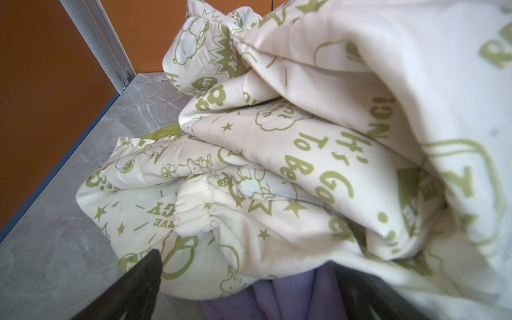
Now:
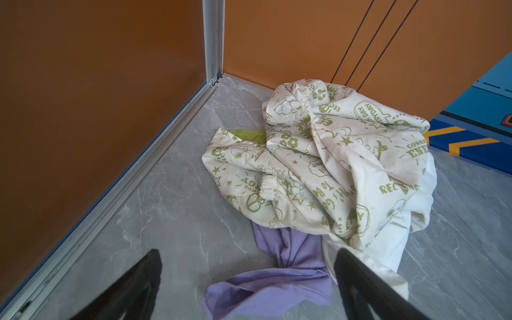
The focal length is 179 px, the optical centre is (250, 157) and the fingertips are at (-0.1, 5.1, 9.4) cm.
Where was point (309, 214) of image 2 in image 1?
[294, 227]
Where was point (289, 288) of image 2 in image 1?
out of view
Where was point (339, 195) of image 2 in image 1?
[351, 149]
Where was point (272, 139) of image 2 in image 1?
[185, 111]
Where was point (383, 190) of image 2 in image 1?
[496, 57]
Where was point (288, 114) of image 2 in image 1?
[196, 53]
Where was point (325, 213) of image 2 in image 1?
[333, 212]
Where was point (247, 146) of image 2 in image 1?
[155, 144]
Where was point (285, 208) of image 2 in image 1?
[241, 237]
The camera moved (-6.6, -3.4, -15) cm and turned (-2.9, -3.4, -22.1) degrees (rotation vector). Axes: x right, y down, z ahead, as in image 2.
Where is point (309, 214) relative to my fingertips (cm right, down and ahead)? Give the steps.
Same point in image 1: (294, 227)
Lens distortion: small
Without the rotation = (294, 227) rotated by (2.9, 3.4, 22.1) degrees = (276, 231)
Disparity in x = 276 − 309 = -33 px
Pixels from centre = 276 − 250 = 26 px
Depth = (focal length × move right − pixels from centre × move ahead) / disparity = (179 × (-6.6) − 26 × (-15)) / (-33) = (-1181.4 − (-390)) / (-33) = -791.4 / (-33) = 24.0 cm
Right of the camera ≈ 7.9 cm
Down from the camera ≈ 7.1 cm
From the fingertips = (right, down, depth) − fingertips = (7.9, 7.1, 24.0) − (-0.1, 5.1, 9.4) = (8.0, 2.0, 14.6) cm
Would closing now pinch that exact spot? no
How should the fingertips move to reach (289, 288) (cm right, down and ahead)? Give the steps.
Same point in image 1: out of view, so can't triangulate
Estimated depth ≈ 21.4 cm
Right of the camera ≈ 4.7 cm
Down from the camera ≈ 14.7 cm
From the fingertips = (right, down, depth) − fingertips = (4.7, 14.7, 21.4) − (-0.1, 5.1, 9.4) = (4.8, 9.6, 12.0) cm
Would closing now pinch that exact spot? no
